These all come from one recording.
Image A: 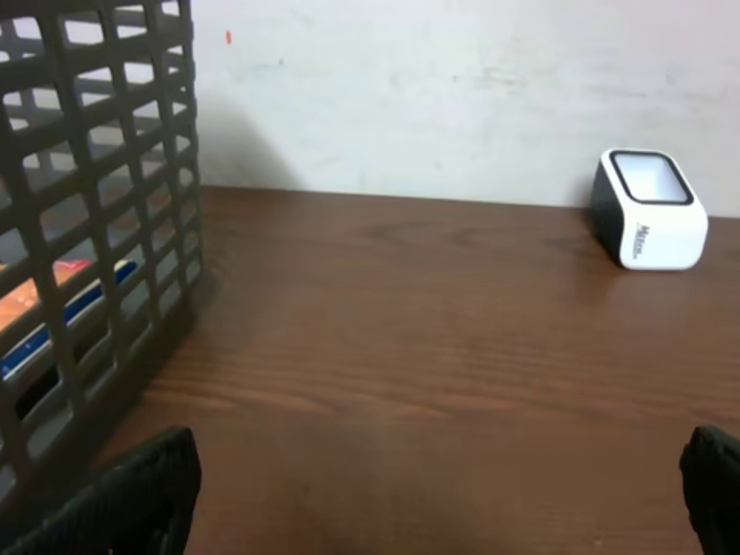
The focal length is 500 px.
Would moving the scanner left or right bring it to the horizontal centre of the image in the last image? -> left
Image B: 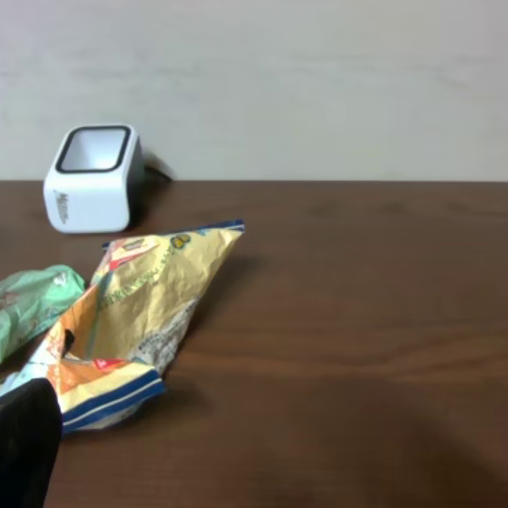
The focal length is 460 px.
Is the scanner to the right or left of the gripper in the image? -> left
